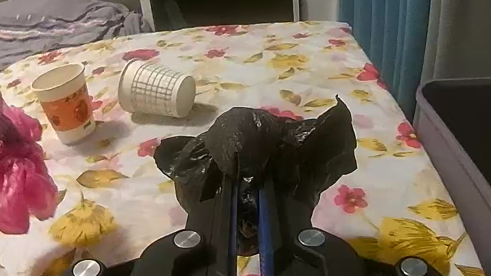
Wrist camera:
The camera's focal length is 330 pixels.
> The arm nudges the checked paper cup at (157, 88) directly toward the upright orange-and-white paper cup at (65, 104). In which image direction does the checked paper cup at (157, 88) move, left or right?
left
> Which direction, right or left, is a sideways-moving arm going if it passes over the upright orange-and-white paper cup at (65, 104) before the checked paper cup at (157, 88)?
right
